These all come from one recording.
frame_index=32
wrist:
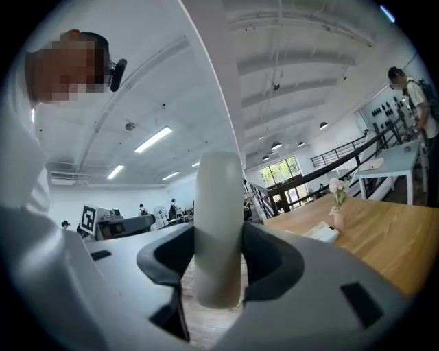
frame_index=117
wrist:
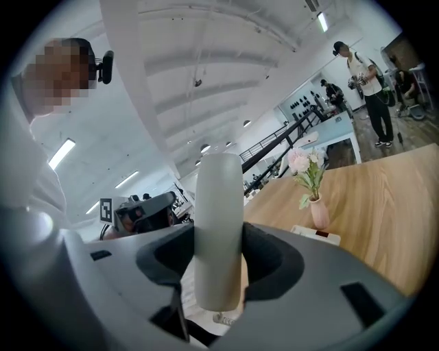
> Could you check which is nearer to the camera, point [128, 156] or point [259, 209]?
point [259, 209]
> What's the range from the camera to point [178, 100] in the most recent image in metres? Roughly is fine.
2.9 m
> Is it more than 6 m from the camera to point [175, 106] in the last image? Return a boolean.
false
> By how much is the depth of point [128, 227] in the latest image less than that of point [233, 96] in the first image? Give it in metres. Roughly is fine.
0.9 m
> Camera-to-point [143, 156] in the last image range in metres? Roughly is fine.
4.1 m
